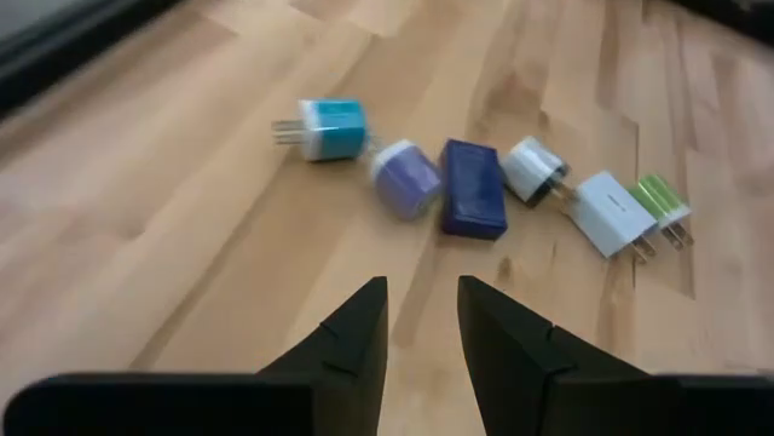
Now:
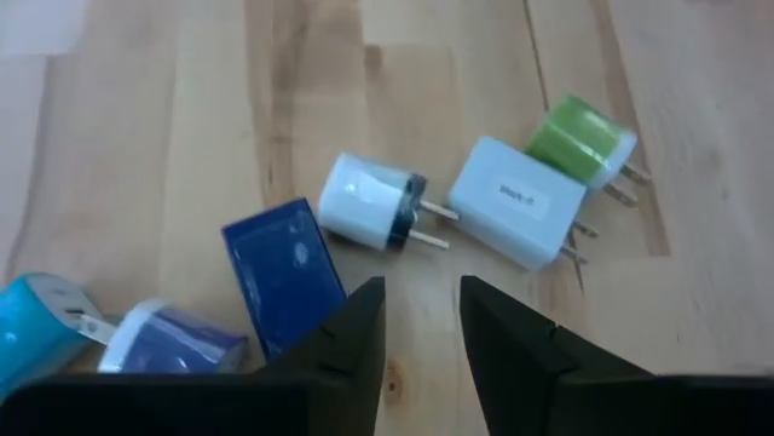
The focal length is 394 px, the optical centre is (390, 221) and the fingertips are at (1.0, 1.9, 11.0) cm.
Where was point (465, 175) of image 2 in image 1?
[589, 181]
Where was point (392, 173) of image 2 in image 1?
[552, 159]
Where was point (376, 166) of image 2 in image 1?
[544, 151]
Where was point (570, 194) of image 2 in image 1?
[646, 217]
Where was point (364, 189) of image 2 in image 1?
[531, 160]
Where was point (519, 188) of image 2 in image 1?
[618, 200]
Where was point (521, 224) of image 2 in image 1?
[616, 217]
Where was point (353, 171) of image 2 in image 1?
[531, 148]
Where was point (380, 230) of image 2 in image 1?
[530, 187]
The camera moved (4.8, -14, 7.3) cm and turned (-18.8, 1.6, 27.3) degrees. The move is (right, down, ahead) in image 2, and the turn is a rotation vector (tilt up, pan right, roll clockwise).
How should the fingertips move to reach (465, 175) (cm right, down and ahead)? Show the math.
In image 1: (589, 181)
Lens distortion: small
Corrected for the turn = (589, 181) rotated by (18.8, -1.6, -27.3) degrees = (523, -53)
Disparity in y = -53 - 175 = -228 px
Pixels from centre = -53 - 221 = -274 px
Depth = (focal length * move down - pixels from centre * move ahead) / disparity = (394 * (-14) - (-274) * 7.3) / (-228) = (-5516 - (-2000.2)) / (-228) = -3515.8 / (-228) = 15.4 cm
Right of the camera = (x - centre x) * depth / focal length = (465 - 390) * 15.4 / 394 = 2.9 cm
Down from the camera = (y - centre y) * depth / focal length = (175 - 221) * 15.4 / 394 = -1.8 cm
Offset = (right, down, depth) - fingertips = (2.9, -1.8, 15.4) - (1.0, 1.9, 11.0) = (1.9, -3.7, 4.4) cm
Between the fingers? no
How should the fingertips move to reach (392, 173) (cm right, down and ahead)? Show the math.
In image 1: (552, 159)
Lens distortion: small
Corrected for the turn = (552, 159) rotated by (18.8, -1.6, -27.3) degrees = (477, -59)
Disparity in y = -59 - 173 = -232 px
Pixels from centre = -59 - 221 = -280 px
Depth = (focal length * move down - pixels from centre * move ahead) / disparity = (394 * (-14) - (-280) * 7.3) / (-232) = (-5516 - (-2044)) / (-232) = -3472 / (-232) = 15.0 cm
Right of the camera = (x - centre x) * depth / focal length = (392 - 390) * 15.0 / 394 = 0.1 cm
Down from the camera = (y - centre y) * depth / focal length = (173 - 221) * 15.0 / 394 = -1.8 cm
Offset = (right, down, depth) - fingertips = (0.1, -1.8, 15.0) - (1.0, 1.9, 11.0) = (-0.9, -3.7, 4.0) cm
Between the fingers? no
